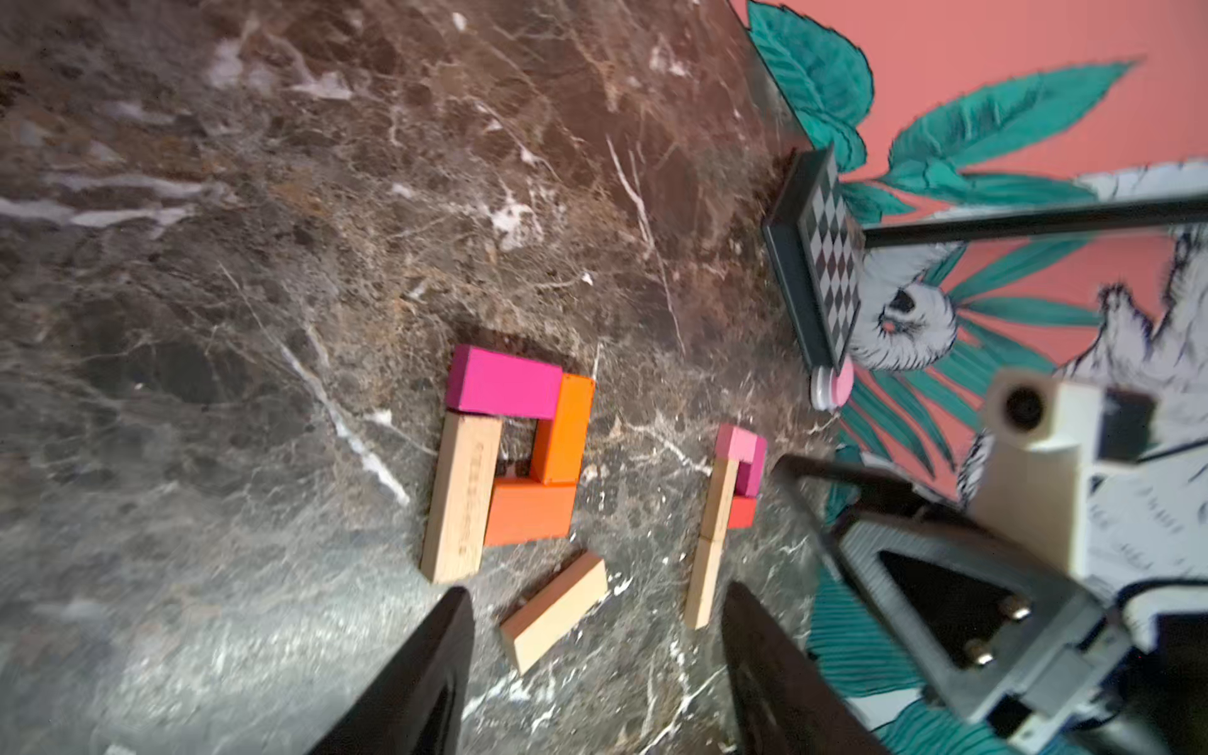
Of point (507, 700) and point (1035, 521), point (507, 700) is lower.
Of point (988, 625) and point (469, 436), point (469, 436) is lower.
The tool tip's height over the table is 0.135 metres.
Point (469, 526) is 0.015 metres above the table.
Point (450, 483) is 0.015 metres above the table.
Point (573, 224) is 0.000 metres above the table.
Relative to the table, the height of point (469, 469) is 0.015 metres.
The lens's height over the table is 0.196 metres.
